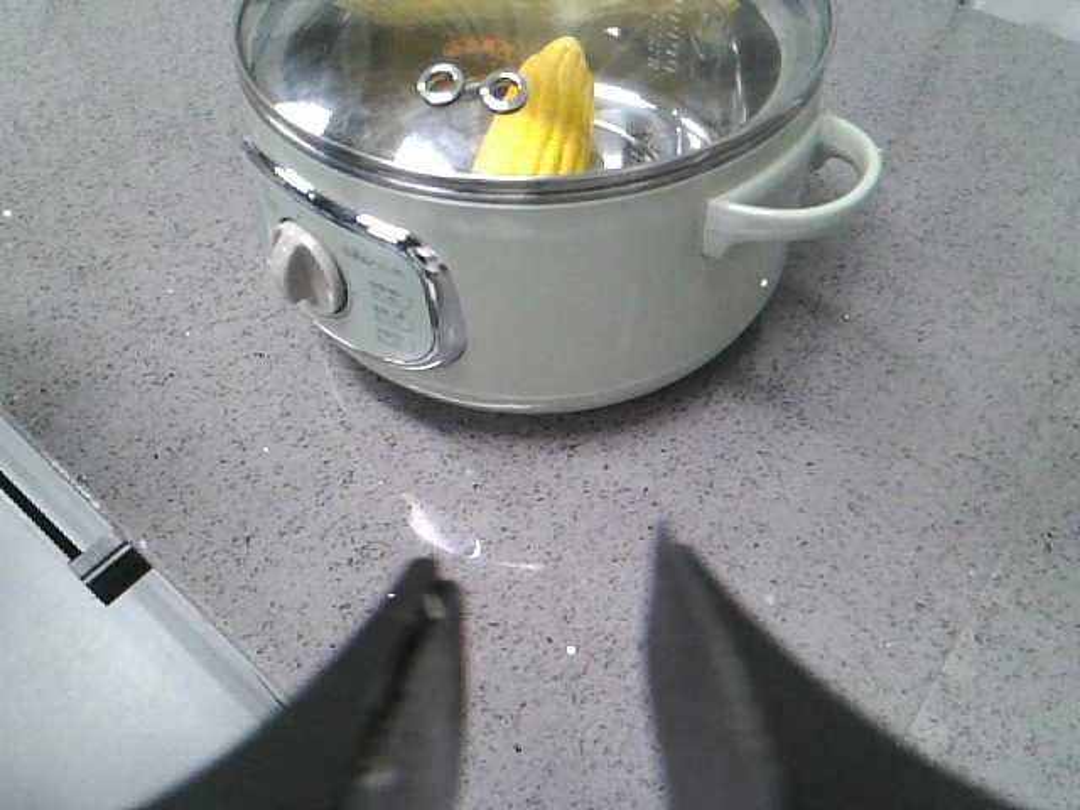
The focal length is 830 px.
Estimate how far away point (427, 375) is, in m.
0.34
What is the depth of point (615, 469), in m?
0.36
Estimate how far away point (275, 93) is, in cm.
32.3
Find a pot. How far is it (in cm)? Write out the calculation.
Location: (493, 286)
Opposite edges: (259, 205), (858, 205)
Span in pixels = 858 - 259 = 599 px
Physical span ≈ 22.4 cm
Distance = focal length · physical span / span in pixels = 830 · 22.4 / 599 = 31.0 cm
